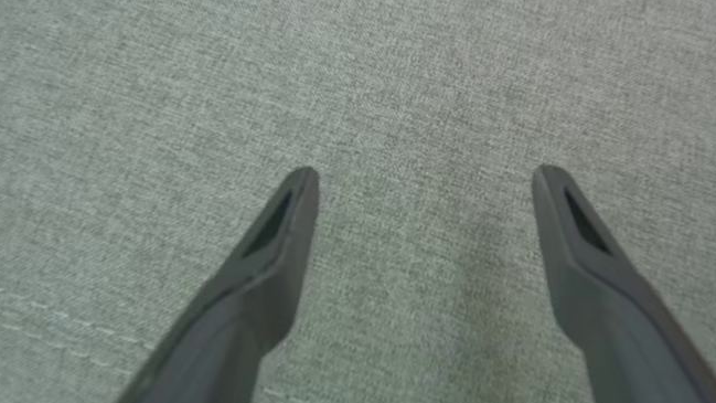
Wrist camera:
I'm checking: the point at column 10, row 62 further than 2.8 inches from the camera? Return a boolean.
True
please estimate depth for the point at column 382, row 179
5.4 inches.
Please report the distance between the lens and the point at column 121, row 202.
5.5 inches.
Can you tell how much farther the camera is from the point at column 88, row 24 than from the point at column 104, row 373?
1.1 inches.
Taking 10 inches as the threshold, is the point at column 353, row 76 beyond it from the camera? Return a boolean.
False
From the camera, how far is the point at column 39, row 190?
5.6 inches.
